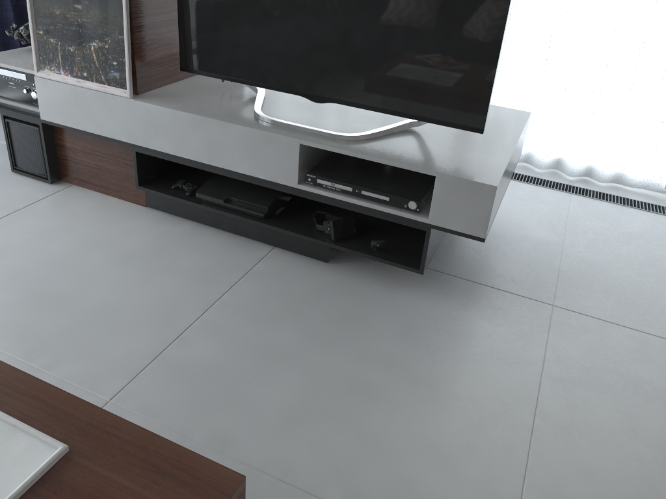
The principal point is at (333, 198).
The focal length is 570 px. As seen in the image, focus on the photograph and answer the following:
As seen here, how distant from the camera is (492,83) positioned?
1844mm

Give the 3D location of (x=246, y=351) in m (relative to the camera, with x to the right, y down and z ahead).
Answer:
(-0.26, 0.47, 1.75)

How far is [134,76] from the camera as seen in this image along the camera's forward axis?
2244 mm

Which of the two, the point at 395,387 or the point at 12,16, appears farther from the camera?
the point at 12,16

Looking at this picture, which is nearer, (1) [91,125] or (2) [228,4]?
(2) [228,4]

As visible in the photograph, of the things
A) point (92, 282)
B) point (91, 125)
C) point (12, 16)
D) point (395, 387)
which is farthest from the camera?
point (12, 16)

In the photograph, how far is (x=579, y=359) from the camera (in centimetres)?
183

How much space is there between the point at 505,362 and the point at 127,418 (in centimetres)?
112

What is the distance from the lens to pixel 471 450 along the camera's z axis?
149cm

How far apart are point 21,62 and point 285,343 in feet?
5.90

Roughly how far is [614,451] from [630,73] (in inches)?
78.5

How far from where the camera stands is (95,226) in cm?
233

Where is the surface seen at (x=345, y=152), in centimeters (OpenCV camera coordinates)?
(4, -15, 193)

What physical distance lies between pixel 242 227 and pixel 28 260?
783 mm

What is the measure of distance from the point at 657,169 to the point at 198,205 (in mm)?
2330

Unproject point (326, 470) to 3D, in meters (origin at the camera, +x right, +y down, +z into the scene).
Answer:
(-0.02, 0.67, 1.40)

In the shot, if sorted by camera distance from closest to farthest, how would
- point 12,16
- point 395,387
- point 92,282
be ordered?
point 395,387, point 92,282, point 12,16

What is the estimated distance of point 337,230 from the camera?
2.11 meters

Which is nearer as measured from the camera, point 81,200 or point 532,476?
point 532,476

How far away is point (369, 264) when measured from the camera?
88.0 inches

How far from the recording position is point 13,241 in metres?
2.19

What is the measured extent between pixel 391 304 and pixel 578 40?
5.82 ft

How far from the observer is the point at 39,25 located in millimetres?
2302
